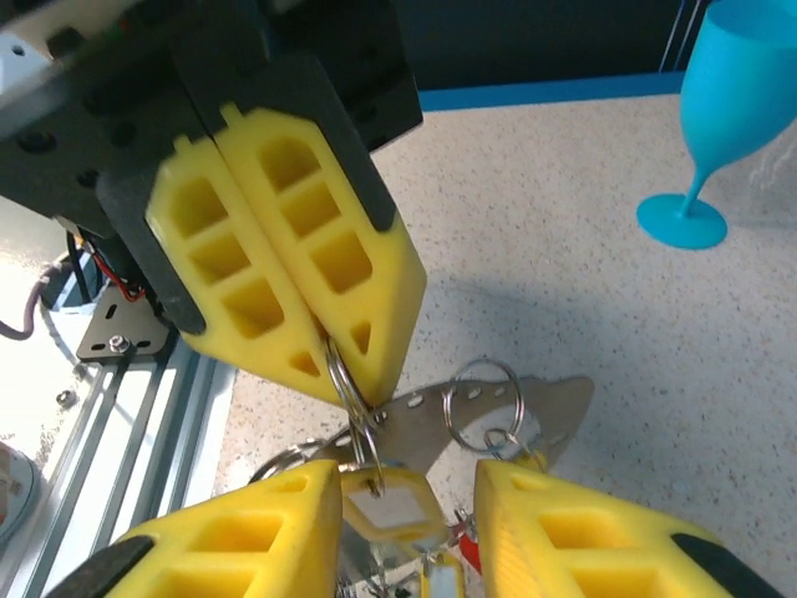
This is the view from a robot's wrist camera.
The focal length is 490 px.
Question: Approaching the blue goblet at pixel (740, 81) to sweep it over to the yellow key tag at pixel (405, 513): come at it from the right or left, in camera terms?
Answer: right

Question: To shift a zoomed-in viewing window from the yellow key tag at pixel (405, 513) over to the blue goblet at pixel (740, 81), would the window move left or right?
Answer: right

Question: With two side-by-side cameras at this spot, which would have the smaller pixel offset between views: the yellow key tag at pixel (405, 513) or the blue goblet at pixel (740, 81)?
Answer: the blue goblet

